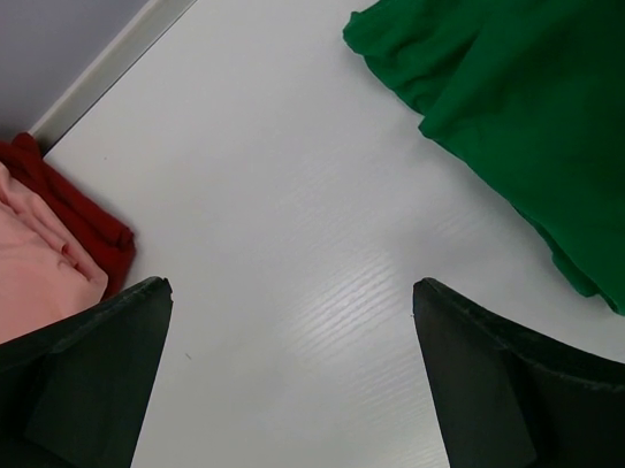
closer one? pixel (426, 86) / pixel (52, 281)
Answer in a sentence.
The nearer one is pixel (426, 86).
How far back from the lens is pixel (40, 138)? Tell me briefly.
45.0 cm, roughly.
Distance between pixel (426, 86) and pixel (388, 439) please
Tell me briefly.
23.6 cm
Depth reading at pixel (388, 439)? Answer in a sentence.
That's 31.1 cm.
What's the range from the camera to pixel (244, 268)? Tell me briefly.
Looks like 35.3 cm.
